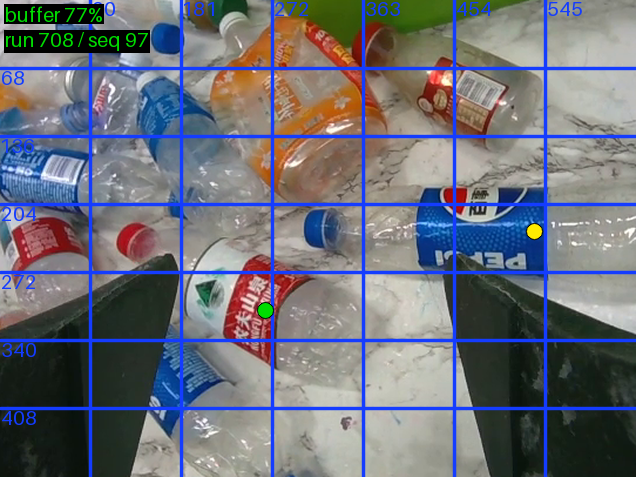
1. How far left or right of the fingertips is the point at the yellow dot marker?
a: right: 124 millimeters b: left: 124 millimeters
a
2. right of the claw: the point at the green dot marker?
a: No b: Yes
a
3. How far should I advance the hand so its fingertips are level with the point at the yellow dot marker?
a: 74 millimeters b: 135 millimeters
a
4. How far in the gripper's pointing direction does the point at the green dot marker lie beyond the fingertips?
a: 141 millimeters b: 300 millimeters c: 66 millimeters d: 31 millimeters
c
